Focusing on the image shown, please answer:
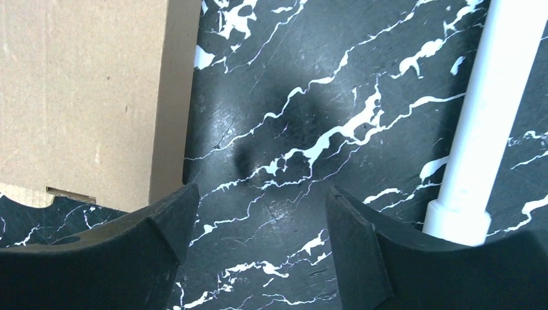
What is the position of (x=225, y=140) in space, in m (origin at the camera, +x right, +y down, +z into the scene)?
(-0.034, -0.012, 0.195)

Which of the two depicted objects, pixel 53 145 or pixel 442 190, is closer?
pixel 53 145

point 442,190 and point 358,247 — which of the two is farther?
point 442,190

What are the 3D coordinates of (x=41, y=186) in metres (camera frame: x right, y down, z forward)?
(-0.132, 0.016, 0.157)

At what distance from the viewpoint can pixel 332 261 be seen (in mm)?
210

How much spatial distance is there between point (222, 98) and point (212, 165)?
0.05 metres

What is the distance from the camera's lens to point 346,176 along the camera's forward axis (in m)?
0.19

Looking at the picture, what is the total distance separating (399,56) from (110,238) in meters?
0.18

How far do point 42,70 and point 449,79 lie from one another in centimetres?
22.9

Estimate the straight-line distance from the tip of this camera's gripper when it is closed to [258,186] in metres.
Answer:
0.05

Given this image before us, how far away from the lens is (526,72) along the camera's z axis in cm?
14.7

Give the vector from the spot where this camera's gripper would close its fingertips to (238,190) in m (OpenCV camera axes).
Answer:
(-0.018, 0.006, 0.054)

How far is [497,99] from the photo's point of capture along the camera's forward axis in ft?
0.49

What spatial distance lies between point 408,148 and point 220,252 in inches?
6.18

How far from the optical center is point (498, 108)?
150mm

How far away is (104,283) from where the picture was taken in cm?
6.5

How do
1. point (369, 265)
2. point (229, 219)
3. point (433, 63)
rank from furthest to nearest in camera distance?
1. point (229, 219)
2. point (433, 63)
3. point (369, 265)

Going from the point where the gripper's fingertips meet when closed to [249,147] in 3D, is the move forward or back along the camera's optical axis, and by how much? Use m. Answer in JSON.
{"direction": "forward", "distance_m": 0.045}

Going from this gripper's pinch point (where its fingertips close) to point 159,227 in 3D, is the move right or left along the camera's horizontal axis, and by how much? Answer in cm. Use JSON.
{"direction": "left", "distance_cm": 3.2}

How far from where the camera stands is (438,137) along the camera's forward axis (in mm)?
181

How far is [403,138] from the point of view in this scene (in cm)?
18.4

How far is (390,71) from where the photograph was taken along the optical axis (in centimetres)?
17.4

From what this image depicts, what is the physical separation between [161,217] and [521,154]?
21.6 centimetres

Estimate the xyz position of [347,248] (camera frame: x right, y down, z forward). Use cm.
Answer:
(2.7, 3.3, 10.3)

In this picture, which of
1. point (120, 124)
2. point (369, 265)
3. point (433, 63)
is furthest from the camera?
point (433, 63)

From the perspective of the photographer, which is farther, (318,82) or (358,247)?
(318,82)

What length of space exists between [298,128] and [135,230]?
0.13 meters
